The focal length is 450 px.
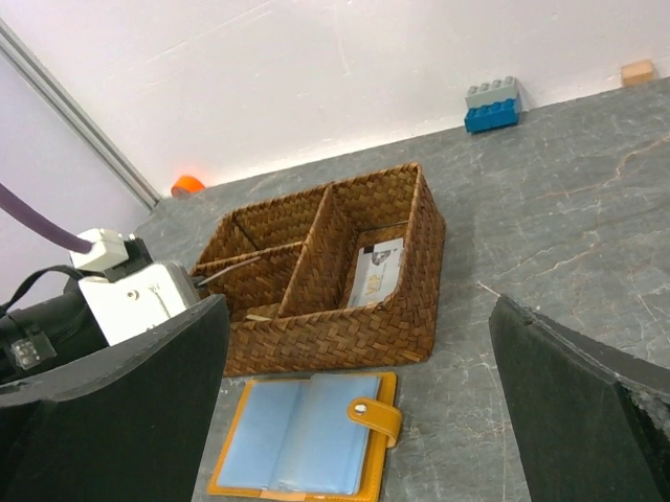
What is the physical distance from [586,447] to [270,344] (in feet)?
1.124

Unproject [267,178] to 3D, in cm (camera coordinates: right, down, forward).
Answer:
(-11.5, -12.5, 79.0)

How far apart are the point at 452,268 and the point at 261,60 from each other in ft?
1.487

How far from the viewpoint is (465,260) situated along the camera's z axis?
0.433 meters

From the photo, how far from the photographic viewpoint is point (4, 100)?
812 millimetres

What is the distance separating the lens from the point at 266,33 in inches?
25.63

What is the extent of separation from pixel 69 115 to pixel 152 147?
0.502 feet

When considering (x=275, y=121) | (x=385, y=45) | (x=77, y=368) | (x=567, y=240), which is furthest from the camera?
(x=275, y=121)

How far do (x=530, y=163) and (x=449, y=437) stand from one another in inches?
12.57

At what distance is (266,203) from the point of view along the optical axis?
54.4 centimetres

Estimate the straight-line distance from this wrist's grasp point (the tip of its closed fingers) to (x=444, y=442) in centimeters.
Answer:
21.8

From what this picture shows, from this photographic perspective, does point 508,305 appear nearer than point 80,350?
Yes

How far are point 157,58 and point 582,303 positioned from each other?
71.9cm

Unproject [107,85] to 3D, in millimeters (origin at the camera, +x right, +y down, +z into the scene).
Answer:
(-402, -295, 827)

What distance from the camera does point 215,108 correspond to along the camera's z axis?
0.783m

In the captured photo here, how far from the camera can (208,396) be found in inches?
5.09

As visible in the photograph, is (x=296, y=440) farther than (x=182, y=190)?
No

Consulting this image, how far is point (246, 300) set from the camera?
527mm

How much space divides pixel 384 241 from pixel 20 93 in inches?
29.17

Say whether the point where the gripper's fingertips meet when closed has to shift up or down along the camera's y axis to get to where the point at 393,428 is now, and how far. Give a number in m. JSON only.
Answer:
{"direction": "down", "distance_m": 0.113}

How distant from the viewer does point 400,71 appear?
2.047ft

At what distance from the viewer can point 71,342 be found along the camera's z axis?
0.282m

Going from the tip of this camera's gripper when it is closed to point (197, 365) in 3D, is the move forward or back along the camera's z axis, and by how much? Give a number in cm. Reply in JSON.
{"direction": "back", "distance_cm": 2.8}

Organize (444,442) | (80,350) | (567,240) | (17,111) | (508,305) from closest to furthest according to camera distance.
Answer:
1. (508,305)
2. (80,350)
3. (444,442)
4. (567,240)
5. (17,111)

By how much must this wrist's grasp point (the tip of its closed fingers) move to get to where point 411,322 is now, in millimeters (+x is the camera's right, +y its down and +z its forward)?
(53, 39, 204)

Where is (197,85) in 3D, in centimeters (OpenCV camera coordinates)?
(-22.5, -27.3, 75.8)

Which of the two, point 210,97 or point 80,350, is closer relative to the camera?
point 80,350
